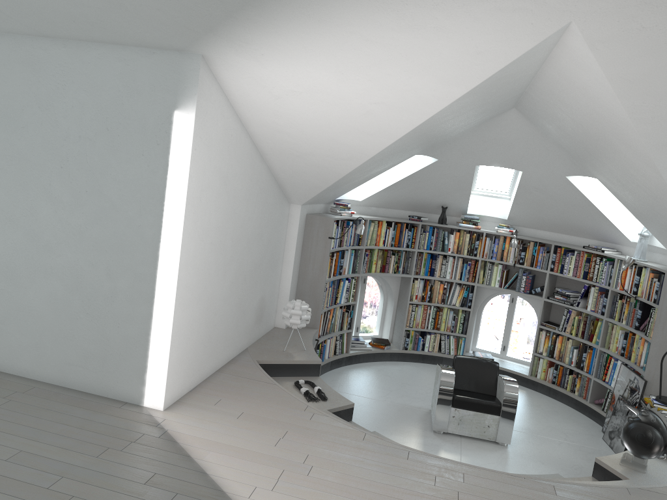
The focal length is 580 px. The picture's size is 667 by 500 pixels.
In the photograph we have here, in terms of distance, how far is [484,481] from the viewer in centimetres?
392

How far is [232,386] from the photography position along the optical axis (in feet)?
16.2

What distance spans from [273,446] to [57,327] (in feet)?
6.31

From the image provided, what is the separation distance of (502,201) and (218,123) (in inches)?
201

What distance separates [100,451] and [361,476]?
65.6 inches

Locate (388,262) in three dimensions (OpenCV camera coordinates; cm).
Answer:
(77, 41, 812)

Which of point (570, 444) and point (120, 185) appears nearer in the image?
point (120, 185)

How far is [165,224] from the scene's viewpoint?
13.7 ft

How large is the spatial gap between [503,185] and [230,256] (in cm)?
1715

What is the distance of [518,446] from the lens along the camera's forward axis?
6.12 m

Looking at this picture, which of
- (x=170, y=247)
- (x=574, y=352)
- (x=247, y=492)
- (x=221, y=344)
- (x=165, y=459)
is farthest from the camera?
(x=574, y=352)

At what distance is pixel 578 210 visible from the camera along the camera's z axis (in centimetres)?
731

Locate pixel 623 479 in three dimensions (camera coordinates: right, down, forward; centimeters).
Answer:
(235, 200, 467)

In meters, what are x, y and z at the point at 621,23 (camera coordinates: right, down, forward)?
(1.44, -1.05, 2.88)

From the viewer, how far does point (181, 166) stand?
4.11m

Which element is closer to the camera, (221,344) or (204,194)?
(204,194)

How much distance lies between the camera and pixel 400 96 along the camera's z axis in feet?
13.0

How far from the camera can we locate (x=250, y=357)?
225 inches

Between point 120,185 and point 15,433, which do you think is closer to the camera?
point 15,433

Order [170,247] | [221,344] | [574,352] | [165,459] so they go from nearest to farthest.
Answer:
[165,459] < [170,247] < [221,344] < [574,352]

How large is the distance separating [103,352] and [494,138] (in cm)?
480

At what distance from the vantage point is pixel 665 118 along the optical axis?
3.55 metres

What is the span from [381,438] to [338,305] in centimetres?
321
